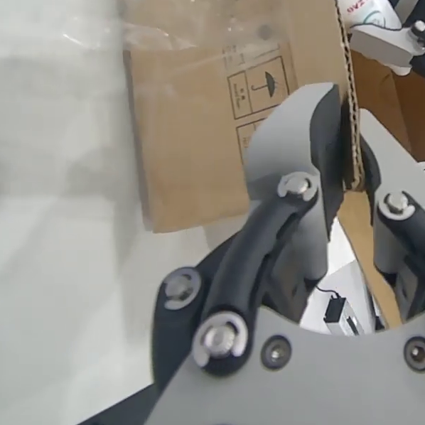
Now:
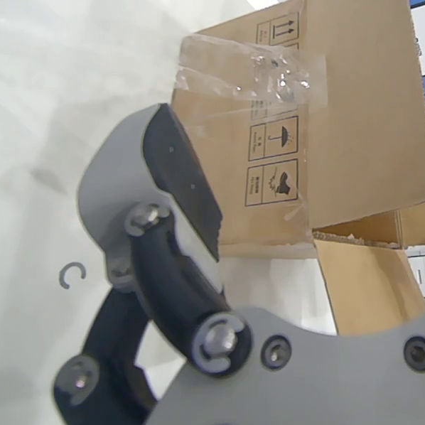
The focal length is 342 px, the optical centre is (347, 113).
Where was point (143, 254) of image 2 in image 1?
on the gripper
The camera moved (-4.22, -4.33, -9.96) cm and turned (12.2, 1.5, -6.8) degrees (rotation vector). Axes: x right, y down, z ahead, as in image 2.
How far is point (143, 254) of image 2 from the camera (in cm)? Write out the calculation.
Match in image 1: it moves with the camera, so can't triangulate
Depth by eye ≈ 7.3 cm
